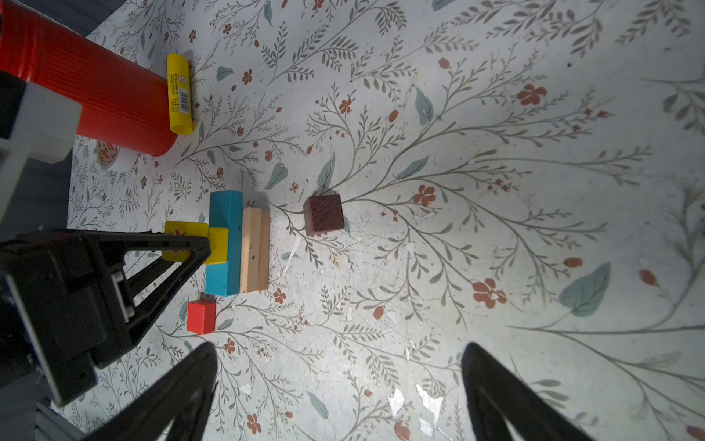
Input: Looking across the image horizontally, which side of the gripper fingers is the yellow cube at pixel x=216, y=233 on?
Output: left
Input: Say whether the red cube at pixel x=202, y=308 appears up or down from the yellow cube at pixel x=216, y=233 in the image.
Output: down
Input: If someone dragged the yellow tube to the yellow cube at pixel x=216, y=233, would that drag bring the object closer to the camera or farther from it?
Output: closer
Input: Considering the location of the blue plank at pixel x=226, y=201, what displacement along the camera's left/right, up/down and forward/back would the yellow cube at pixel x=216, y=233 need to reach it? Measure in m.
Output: right 0.001 metres, then up 0.027 metres, then forward 0.016 metres
